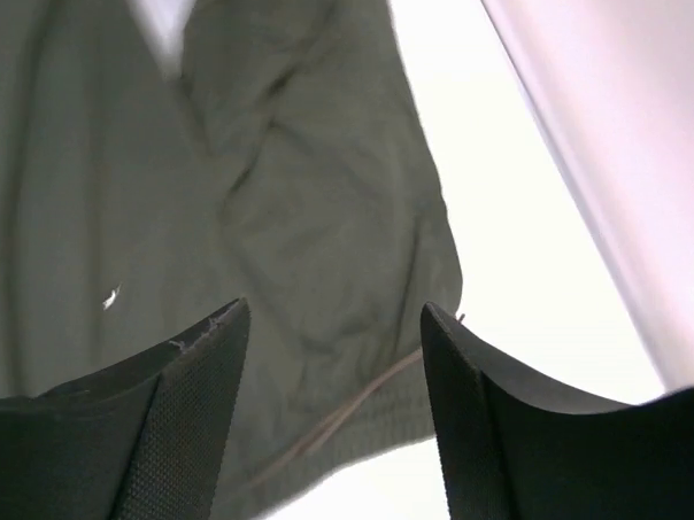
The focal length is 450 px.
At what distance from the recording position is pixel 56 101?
32.8 cm

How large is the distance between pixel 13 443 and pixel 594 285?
0.54 meters

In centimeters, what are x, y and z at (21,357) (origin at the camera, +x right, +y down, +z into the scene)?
(-21.8, 6.5, 30.1)

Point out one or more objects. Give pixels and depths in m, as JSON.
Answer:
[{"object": "tan drawstring", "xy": [369, 389], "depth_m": 0.383}, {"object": "waistband", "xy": [370, 419], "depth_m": 0.379}]

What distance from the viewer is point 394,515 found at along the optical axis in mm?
377

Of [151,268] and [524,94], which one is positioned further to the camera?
[524,94]

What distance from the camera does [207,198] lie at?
35.6 centimetres

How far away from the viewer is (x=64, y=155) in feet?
1.07

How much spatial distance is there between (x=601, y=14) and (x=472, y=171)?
0.18m

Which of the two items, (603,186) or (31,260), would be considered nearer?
(31,260)

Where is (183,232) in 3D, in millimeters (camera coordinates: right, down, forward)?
(-126, -21, 347)

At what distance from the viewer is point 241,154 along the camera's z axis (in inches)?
14.56

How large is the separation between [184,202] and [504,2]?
0.40 m

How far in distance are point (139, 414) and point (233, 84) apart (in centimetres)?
35.1

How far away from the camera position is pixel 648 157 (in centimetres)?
43.2

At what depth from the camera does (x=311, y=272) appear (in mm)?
378

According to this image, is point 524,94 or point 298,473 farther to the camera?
point 524,94

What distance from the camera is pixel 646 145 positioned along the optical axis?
428 millimetres
